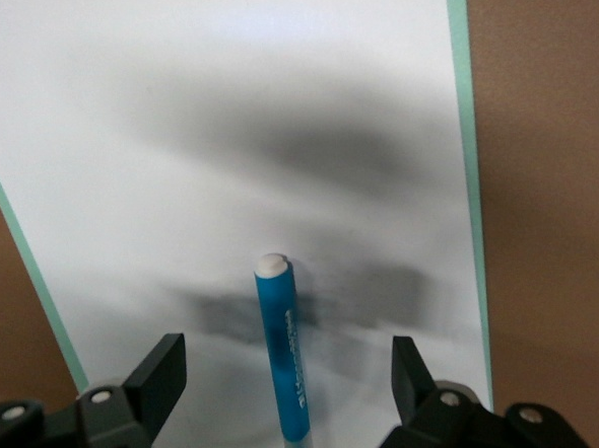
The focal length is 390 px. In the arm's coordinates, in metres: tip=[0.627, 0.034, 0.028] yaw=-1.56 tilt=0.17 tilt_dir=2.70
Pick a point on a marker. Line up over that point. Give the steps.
Marker: pixel (280, 358)
Going straight down, the gripper lands at: (297, 323)
Offset right in the picture ≈ -0.008 m
Offset up in the picture ≈ -0.018 m
Picture right, in the arm's axes = (cos(yaw), sin(yaw)) = (cos(-1.56), sin(-1.56)) = (0.011, -1.000)
Picture up, in the arm's axes = (-sin(yaw), cos(yaw)) = (1.000, 0.011)
Move = offset right × picture right + offset up × picture up = -0.008 × (0.011, -1.000) + (-0.018) × (1.000, 0.011) = (-0.018, 0.008) m
New position = tip + move = (0.627, 0.034) + (-0.018, 0.008) = (0.609, 0.042) m
Distance to move = √((-0.018)² + 0.008²) = 0.01970 m
Lined up to begin with (within 0.02 m)? 0.01970 < 0.02, so yes
